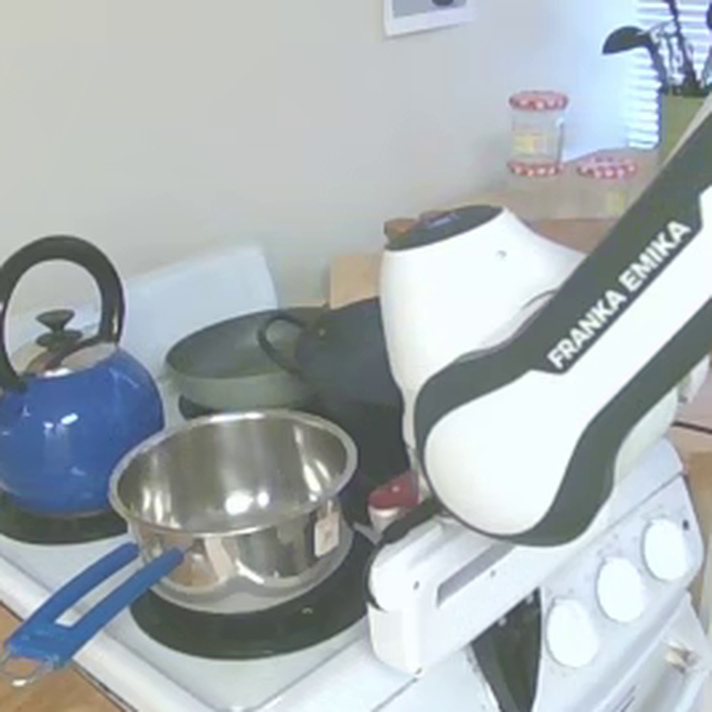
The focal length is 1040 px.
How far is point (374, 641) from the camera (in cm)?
62.5
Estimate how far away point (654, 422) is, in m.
0.497
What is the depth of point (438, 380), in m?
0.490
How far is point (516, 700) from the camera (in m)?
0.688
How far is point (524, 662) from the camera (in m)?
0.689
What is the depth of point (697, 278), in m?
0.397
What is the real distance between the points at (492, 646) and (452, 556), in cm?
9.8
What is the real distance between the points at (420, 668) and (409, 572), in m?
0.063
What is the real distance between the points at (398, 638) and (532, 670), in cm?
14.1
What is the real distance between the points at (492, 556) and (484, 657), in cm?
9.0
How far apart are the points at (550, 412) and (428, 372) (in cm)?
14.1
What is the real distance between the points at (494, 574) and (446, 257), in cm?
21.0
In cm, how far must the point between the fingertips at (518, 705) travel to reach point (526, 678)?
2.9
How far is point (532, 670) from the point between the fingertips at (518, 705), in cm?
3.3
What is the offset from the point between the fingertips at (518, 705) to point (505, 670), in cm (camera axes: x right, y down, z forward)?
-1.6, -3.4, -3.4
